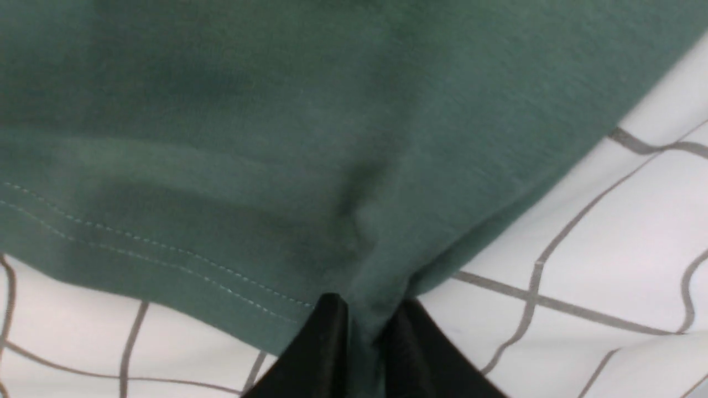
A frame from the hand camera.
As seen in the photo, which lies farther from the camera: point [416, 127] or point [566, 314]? point [566, 314]
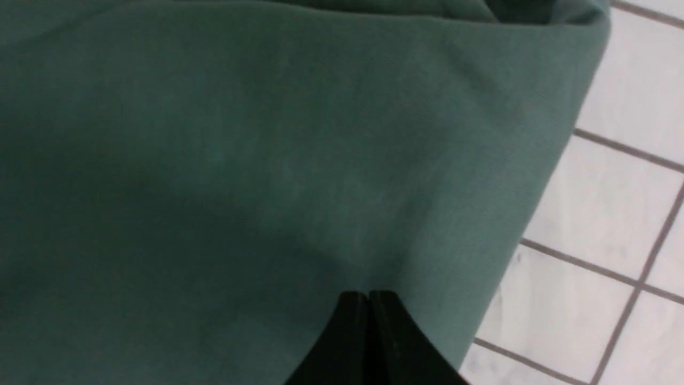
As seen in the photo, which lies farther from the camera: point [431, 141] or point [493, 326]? point [493, 326]
